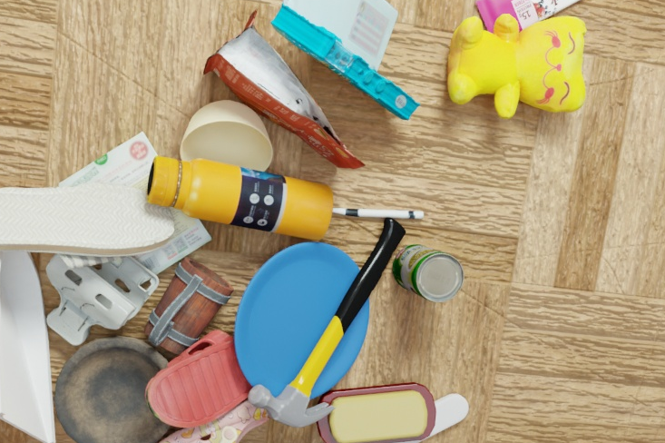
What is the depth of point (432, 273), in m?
1.103
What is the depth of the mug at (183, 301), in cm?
110.1
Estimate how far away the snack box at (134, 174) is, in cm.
110.9
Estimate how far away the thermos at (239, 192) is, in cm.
108.0
